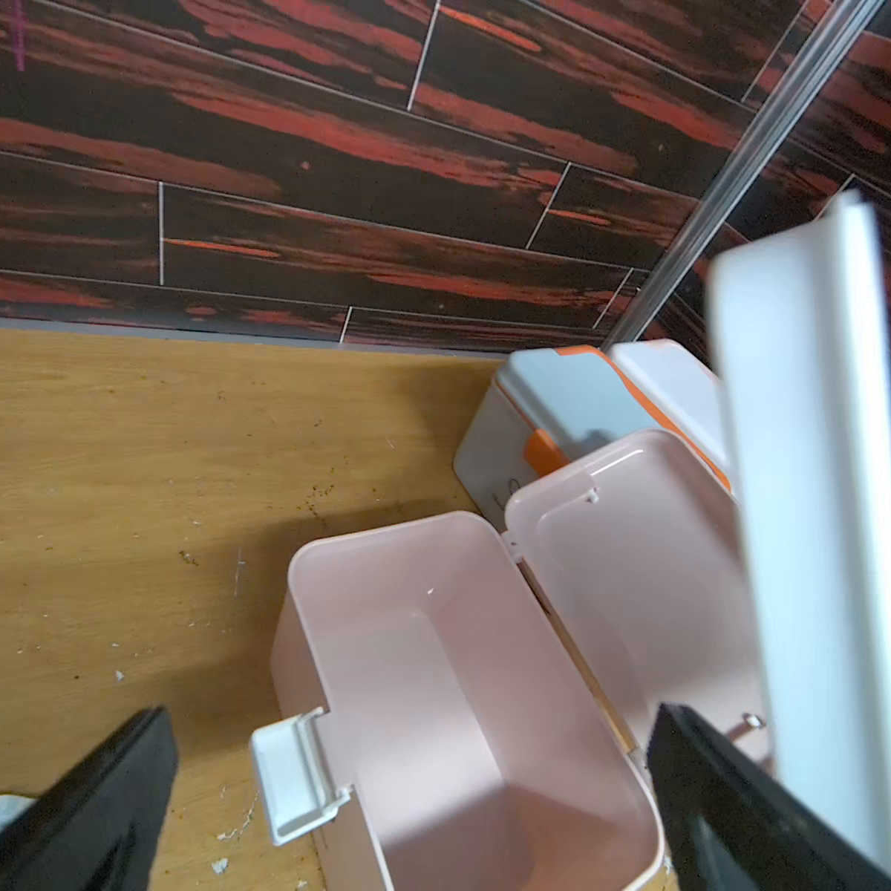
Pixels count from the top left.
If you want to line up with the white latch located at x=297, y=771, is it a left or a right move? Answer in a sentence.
Pretty sure it's left.
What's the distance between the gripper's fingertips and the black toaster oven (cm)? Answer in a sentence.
I don't see the black toaster oven anywhere in the frame.
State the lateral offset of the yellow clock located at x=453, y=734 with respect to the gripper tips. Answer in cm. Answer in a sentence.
I can't spot any yellow clock.
